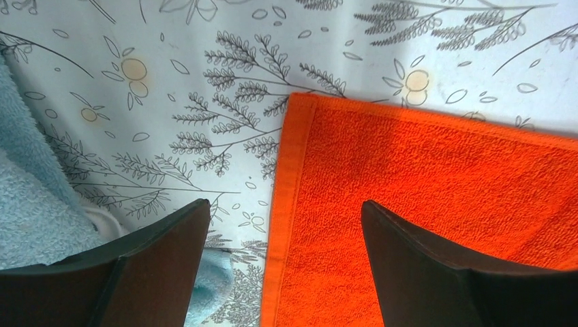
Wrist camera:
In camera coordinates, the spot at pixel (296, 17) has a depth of 12.8 centimetres.
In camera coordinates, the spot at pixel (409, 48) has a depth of 13.1 centimetres.
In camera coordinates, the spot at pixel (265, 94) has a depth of 14.8 centimetres.
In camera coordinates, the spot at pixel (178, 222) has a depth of 10.7 centimetres.
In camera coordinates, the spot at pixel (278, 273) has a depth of 22.1 centimetres.
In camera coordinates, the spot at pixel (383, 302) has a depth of 11.5 centimetres.
